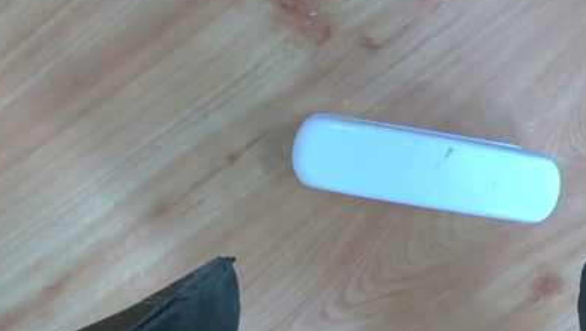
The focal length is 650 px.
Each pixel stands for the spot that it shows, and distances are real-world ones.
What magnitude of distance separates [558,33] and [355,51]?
0.093m

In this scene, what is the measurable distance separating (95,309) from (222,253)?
58 mm

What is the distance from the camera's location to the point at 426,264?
0.961 feet

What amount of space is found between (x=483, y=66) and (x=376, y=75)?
4.8 centimetres

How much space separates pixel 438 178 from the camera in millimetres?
242

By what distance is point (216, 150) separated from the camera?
286mm

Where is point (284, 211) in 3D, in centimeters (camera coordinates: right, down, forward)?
(-0.3, 2.1, 28.9)

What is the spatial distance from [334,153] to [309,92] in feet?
0.149

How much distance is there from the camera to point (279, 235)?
0.290 m

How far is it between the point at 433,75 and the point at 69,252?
17.2cm

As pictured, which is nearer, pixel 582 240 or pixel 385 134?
pixel 385 134

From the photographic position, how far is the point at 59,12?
27.9cm

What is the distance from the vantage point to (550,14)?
0.280 meters

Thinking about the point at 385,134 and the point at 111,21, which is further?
the point at 111,21

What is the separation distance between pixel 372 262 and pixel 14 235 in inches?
5.89

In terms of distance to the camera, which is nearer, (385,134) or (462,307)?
(385,134)

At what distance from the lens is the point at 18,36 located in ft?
0.918

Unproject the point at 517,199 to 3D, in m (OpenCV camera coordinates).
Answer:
(0.086, 0.013, 0.239)

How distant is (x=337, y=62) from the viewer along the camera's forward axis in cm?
28.2

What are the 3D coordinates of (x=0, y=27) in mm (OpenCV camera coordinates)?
(-111, -53, 279)

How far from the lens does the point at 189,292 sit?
12.2 centimetres
